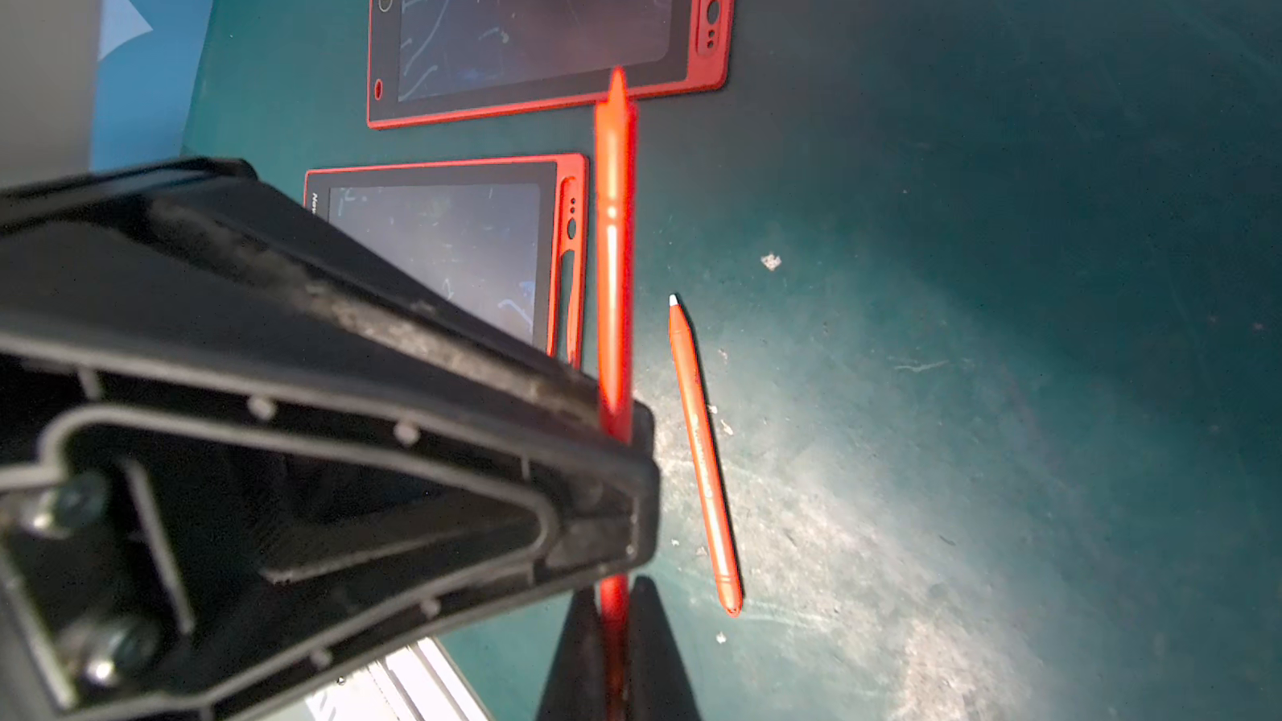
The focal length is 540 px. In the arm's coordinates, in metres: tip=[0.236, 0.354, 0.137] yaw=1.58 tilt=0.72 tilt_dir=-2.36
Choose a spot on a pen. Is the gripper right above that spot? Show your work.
Pen: pixel (685, 356)
Where the gripper would land: (783, 467)
Error right in the image ~ -0.038 m
Error up in the image ~ 0.037 m
Image right, in the arm's axes = (cos(yaw), sin(yaw)) = (cos(1.58), sin(1.58)) = (-0.009, 1.000)
Image up, in the arm's axes = (-sin(yaw), cos(yaw)) = (-1.000, -0.009)
Move = error right * image right + error up * image up = -0.038 * (-0.009, 1.000) + 0.037 * (-1.000, -0.009) = (-0.037, -0.038) m
New position = tip + move = (0.236, 0.354) + (-0.037, -0.038) = (0.199, 0.316) m
Distance to move = sqrt((-0.037)**2 + (-0.038)**2) = 0.053 m
Lined up (within 0.02 m)? 0.053 >= 0.02, so no
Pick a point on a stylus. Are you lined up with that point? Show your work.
Stylus: pixel (615, 252)
Where the gripper would land: (783, 467)
Error right in the image ~ 0.015 m, after correcting for the viewing angle (in raw pixels, the point is left of the landing spot)
Error up in the image ~ 0.057 m
Image right, in the arm's axes = (cos(yaw), sin(yaw)) = (cos(1.58), sin(1.58)) = (-0.009, 1.000)
Image up, in the arm's axes = (-sin(yaw), cos(yaw)) = (-1.000, -0.009)
Move = error right * image right + error up * image up = 0.015 * (-0.009, 1.000) + 0.057 * (-1.000, -0.009) = (-0.057, 0.014) m
New position = tip + move = (0.236, 0.354) + (-0.057, 0.014) = (0.179, 0.368) m
Distance to move = sqrt((-0.057)**2 + 0.014**2) = 0.059 m
Lined up (within 0.02 m)? 0.059 >= 0.02, so no
